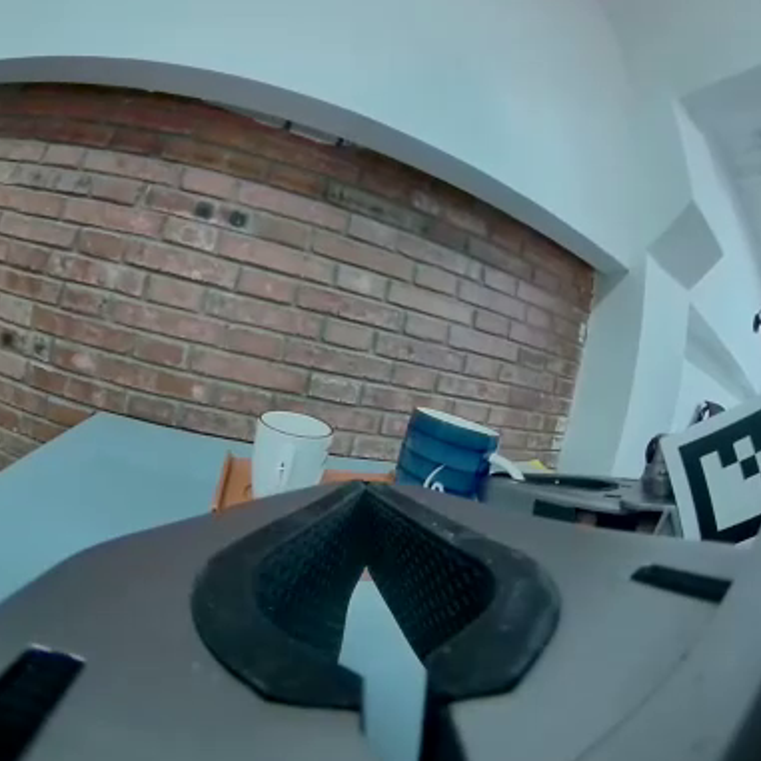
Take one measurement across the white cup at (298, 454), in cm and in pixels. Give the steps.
True size ≈ 7.1 cm
Edges: (252, 454), (328, 454)
Size in pixels = 328 - 252 = 76 px
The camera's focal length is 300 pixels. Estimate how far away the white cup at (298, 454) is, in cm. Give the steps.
Depth = focal length · true size / size in pixels = 300 · 7.1 / 76 = 28.0 cm
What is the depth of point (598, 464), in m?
0.71
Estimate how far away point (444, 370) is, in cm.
69.7
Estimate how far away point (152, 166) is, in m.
0.50
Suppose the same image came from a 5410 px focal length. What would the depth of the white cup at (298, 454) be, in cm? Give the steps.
Depth = focal length · true size / size in pixels = 5410 · 7.1 / 76 = 505.4 cm
